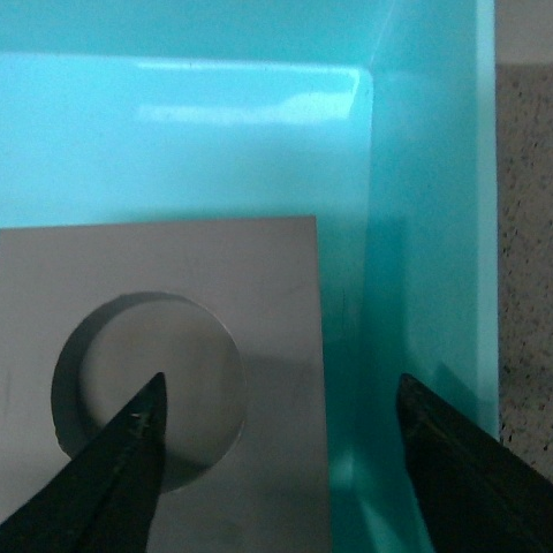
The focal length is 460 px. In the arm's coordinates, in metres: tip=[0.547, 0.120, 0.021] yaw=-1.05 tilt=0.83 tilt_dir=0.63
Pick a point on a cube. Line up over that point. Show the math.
Cube: pixel (258, 347)
Where the gripper would land: (273, 389)
Offset right in the picture: about -0.004 m
Offset up in the picture: about 0.011 m
Picture right, in the arm's axes = (cos(yaw), sin(yaw)) = (cos(-1.05), sin(-1.05)) = (0.498, -0.867)
Picture up, in the arm's axes = (-sin(yaw), cos(yaw)) = (0.867, 0.498)
Move = offset right * picture right + offset up * picture up = -0.004 * (0.498, -0.867) + 0.011 * (0.867, 0.498) = (0.008, 0.009) m
New position = tip + move = (0.547, 0.120) + (0.008, 0.009) = (0.555, 0.129) m
Length of the move = sqrt(0.008^2 + 0.009^2) = 0.012 m
Lined up already (within 0.02 m)? 0.012 < 0.02, so yes
